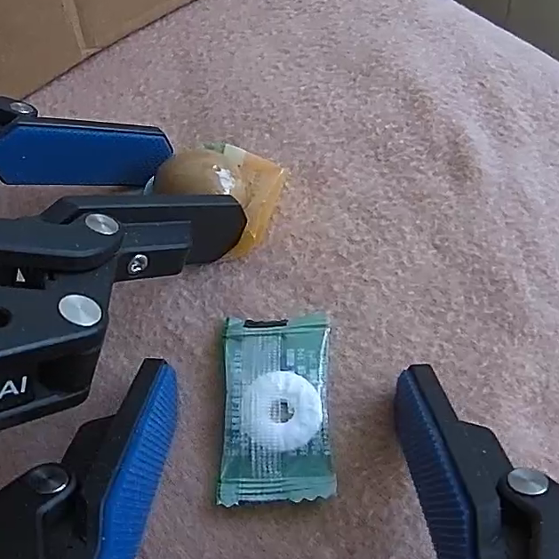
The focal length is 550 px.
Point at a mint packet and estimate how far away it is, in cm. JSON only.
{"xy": [268, 455], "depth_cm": 11.0}
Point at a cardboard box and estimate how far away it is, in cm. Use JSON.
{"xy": [32, 10], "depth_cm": 16.4}
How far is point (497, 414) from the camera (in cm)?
11.6
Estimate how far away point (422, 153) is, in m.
0.165
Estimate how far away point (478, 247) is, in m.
0.143
